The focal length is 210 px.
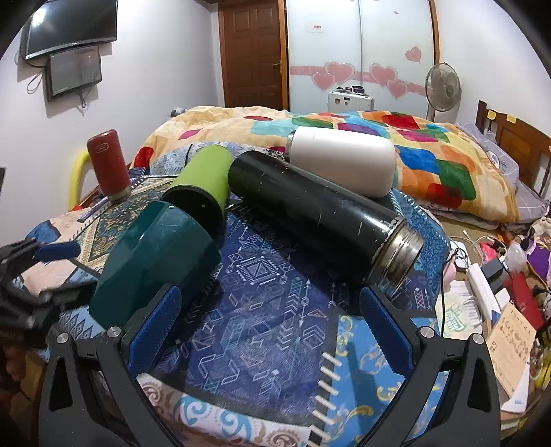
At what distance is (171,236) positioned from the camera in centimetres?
11.6

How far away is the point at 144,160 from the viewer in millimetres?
667

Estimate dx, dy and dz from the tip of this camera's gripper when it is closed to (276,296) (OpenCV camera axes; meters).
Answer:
(0.004, 0.016, 0.027)

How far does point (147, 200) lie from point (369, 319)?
33.3cm

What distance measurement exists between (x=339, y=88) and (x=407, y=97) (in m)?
0.725

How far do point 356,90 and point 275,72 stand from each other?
1.210 meters

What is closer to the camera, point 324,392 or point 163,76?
point 324,392

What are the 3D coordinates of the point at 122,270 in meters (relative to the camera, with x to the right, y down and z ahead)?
(-0.084, 0.024, 0.099)

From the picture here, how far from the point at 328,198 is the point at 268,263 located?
2.99 inches

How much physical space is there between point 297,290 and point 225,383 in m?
0.088

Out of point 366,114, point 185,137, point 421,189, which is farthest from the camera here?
point 366,114

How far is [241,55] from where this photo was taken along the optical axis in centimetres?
201.8

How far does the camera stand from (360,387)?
9.5 cm

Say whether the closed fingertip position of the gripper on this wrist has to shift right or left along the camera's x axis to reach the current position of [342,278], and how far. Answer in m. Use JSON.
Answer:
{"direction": "right", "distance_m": 0.059}

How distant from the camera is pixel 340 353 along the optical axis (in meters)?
0.116

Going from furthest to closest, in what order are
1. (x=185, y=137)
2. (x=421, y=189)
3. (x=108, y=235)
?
(x=185, y=137) → (x=421, y=189) → (x=108, y=235)

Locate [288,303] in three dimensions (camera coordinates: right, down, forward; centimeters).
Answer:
(1.4, 5.6, 15.1)

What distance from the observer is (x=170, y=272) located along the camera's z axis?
0.369 feet

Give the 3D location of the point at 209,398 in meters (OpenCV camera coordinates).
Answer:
(-0.036, 0.101, 0.092)

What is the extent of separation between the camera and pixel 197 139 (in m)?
0.560

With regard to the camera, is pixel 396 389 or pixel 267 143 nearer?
pixel 396 389

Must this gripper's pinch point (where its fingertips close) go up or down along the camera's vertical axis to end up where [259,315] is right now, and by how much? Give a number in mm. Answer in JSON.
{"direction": "down", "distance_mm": 26}

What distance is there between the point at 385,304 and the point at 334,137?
0.213 m

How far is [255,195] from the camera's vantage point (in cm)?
20.4

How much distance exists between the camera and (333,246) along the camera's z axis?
14.5 centimetres

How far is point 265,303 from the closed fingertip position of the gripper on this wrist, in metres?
0.030

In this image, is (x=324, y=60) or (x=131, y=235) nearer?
(x=131, y=235)
